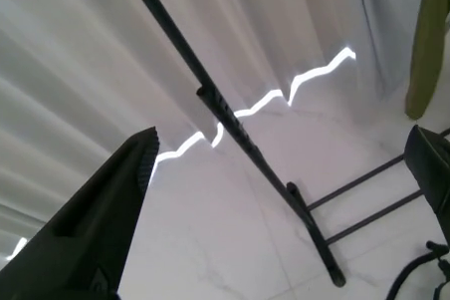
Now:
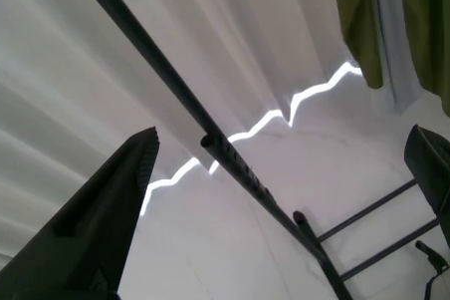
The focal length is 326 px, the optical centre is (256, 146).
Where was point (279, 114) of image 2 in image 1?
[279, 94]
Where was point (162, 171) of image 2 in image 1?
[168, 144]
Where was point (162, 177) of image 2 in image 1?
[168, 150]
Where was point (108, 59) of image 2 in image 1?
[121, 31]
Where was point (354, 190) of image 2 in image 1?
[345, 165]
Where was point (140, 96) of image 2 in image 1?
[150, 68]
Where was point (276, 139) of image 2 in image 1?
[276, 116]
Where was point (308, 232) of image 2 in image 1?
[299, 201]
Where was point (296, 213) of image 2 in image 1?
[289, 184]
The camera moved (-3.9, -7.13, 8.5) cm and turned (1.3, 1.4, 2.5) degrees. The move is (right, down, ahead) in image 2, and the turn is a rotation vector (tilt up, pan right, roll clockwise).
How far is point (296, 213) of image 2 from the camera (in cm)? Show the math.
Same point in image 1: (289, 184)
Lens distortion: small
With the camera's turn undone = (289, 184) rotated by (-1.3, -1.4, -2.5) degrees = (283, 190)
Parallax in y = 190 − 213 = -23 px
Pixels from centre = 190 − 146 = 44 px
Depth = (focal length × move down − pixels from centre × move ahead) / parallax = (326 × (-7.13) − 44 × 8.5) / (-23) = (-2324.38 − 374) / (-23) = -2698.38 / (-23) = 117.3 cm
